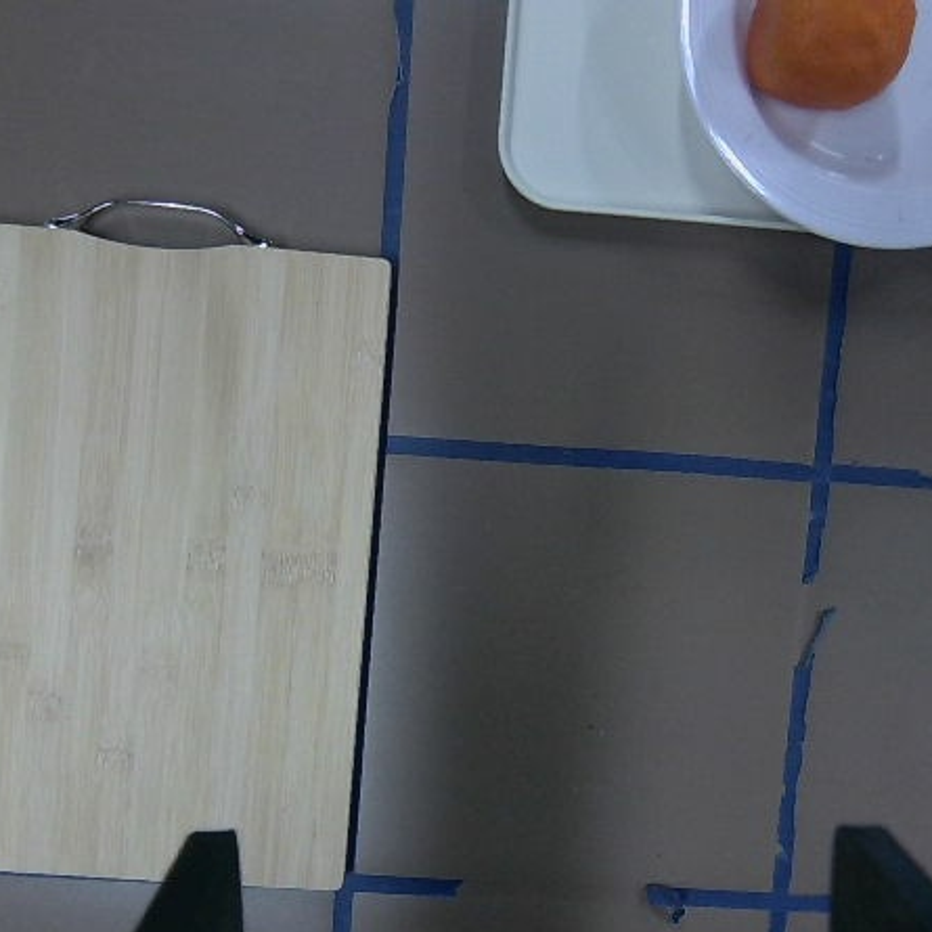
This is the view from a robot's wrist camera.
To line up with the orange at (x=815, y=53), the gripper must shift right.
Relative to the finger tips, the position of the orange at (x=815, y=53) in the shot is higher.
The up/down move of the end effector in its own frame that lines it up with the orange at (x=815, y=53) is 23.4 centimeters up.
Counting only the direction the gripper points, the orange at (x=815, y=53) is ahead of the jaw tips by 32.2 centimeters.
